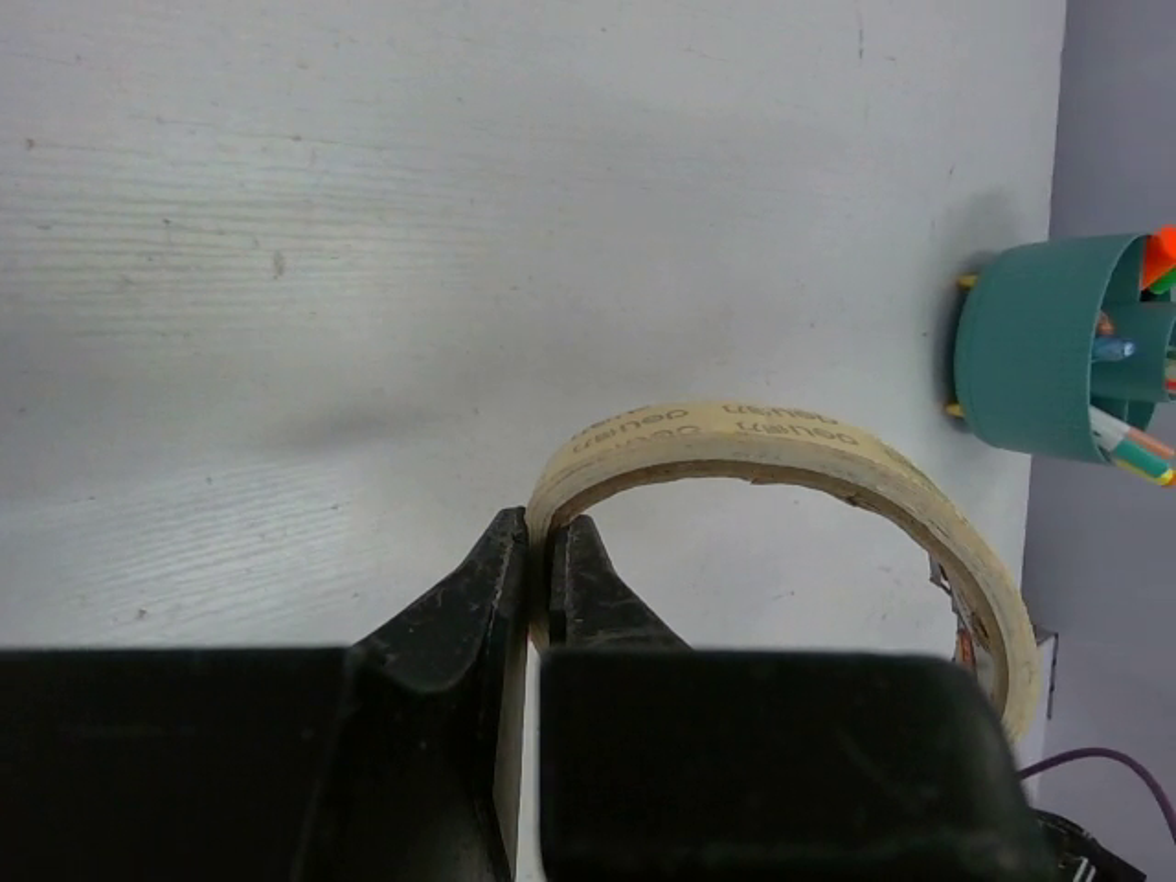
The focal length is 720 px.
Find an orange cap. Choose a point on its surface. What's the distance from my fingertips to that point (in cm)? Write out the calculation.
Where the fingertips would meet: pixel (548, 529), depth ≈ 14.9 cm
Orange cap: pixel (1162, 243), depth ≈ 44.0 cm
Forward = object depth - fingertip depth = 44.0 - 14.9 = 29.1 cm
Right of the fingertips ≈ 36.8 cm
Down from the fingertips ≈ -14.3 cm
Straight-line distance = sqrt(forward^2 + right^2 + down^2) = sqrt(29.1^2 + 36.8^2 + (-14.3)^2) = 49.0 cm
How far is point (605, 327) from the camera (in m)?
0.319
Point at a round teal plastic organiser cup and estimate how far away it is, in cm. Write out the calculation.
Pixel: (1031, 384)
Edges: (1052, 454), (1075, 240)
Apparent span = sqrt((1075 - 1052)^2 + (454 - 240)^2) = 215 px
Real span ≈ 13.5 cm
Distance from the camera = focal length * real span / apparent span = 720 * 13.5 / 215 = 45.2 cm
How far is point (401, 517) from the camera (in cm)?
27.2
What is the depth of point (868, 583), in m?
0.486
